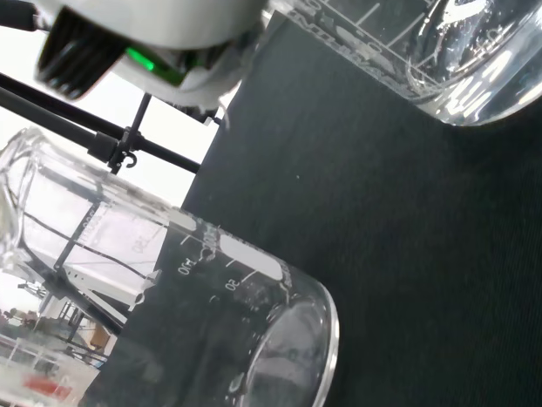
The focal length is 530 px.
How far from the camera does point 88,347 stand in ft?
0.402

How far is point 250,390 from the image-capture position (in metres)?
0.136

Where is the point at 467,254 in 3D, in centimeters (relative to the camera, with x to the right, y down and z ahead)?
(4.4, 1.2, 12.0)

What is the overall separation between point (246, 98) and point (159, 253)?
0.355m

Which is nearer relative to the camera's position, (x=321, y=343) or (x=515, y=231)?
(x=515, y=231)

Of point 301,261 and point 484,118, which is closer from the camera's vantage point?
point 484,118

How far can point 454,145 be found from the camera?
5.76 inches

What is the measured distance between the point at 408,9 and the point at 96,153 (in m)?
0.593

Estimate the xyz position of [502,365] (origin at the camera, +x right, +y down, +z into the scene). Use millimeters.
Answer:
(42, 30, 98)

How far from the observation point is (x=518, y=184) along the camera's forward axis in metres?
0.117

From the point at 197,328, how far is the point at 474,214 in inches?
2.84

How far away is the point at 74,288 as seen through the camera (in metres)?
0.121

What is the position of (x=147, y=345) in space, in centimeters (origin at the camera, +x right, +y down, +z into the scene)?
(-3.0, 3.4, 12.8)

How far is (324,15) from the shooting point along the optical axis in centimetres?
12.1

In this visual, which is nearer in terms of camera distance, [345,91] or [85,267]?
[85,267]

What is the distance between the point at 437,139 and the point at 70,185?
3.98 inches

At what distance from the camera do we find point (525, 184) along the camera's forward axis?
11.5 centimetres

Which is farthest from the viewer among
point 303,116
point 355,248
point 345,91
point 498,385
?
point 303,116

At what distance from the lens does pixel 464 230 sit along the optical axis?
125mm

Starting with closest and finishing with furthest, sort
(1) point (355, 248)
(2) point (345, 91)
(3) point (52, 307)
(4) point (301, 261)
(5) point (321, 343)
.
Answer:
1. (3) point (52, 307)
2. (5) point (321, 343)
3. (1) point (355, 248)
4. (4) point (301, 261)
5. (2) point (345, 91)

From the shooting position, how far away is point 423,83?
0.130m

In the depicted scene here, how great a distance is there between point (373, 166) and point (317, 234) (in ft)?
0.108

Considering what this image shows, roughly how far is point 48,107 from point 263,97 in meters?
0.421
